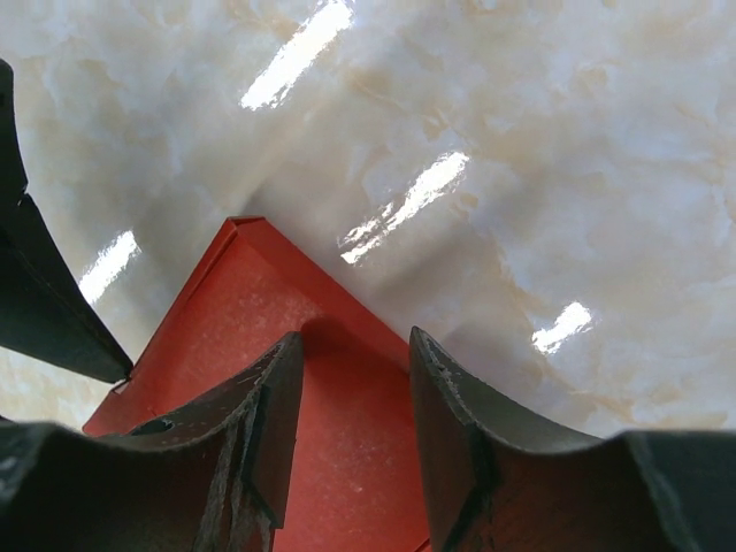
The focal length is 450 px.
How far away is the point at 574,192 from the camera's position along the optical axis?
145mm

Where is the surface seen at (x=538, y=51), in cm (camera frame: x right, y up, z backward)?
(5.3, 7.1, -13.9)

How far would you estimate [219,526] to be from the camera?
0.205 feet

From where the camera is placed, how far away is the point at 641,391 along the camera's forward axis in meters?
0.151

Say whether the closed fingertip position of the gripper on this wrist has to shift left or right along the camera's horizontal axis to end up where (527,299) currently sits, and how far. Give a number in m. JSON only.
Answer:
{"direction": "right", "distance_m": 0.059}

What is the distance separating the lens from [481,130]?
149 millimetres

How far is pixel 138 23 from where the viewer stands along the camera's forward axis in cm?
17.5

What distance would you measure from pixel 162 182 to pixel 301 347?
0.100m

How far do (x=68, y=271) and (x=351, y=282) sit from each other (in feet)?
0.321

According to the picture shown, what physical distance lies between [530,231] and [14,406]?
0.274 metres

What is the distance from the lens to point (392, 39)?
150 mm

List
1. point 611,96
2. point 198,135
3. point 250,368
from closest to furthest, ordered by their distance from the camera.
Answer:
point 250,368
point 611,96
point 198,135

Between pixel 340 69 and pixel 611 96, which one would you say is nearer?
pixel 611 96

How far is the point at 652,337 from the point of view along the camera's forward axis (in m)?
0.147

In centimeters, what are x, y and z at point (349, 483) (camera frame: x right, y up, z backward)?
(-0.7, -7.3, -16.1)

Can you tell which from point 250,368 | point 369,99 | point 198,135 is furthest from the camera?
point 198,135

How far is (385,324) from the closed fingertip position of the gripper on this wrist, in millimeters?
25

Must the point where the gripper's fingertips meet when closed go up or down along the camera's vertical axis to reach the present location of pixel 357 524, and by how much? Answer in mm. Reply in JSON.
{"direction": "down", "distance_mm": 70}

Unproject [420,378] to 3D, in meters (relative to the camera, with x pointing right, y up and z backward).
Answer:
(0.014, -0.026, -0.118)

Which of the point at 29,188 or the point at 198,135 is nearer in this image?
the point at 198,135

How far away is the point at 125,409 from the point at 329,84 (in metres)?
0.144

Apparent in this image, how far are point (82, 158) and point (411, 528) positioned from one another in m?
0.203

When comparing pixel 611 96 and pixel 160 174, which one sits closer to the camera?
pixel 611 96

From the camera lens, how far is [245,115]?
0.170m

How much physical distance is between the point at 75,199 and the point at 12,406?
5.01 inches

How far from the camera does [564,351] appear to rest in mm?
155

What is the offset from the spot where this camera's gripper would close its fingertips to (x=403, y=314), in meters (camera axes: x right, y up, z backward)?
(0.017, 0.007, -0.020)
